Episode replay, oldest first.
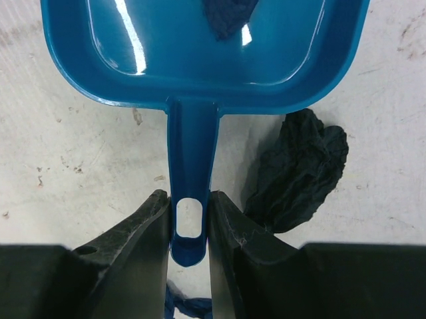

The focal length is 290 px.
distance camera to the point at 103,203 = 18.9 cm
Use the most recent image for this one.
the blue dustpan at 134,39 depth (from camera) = 12.3 cm
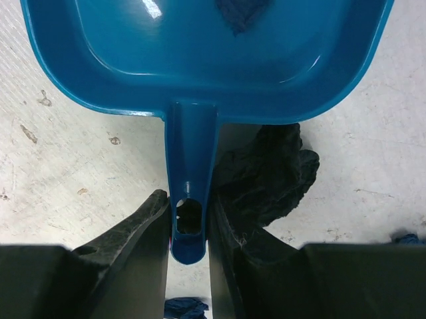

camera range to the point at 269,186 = 13.6 cm
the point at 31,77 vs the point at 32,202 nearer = the point at 31,77
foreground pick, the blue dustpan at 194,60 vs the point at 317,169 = the blue dustpan at 194,60
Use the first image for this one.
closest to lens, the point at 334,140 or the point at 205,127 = the point at 205,127
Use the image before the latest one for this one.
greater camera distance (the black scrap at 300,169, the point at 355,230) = the point at 355,230
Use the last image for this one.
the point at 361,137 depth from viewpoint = 14.1 cm
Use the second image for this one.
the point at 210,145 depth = 12.0 cm
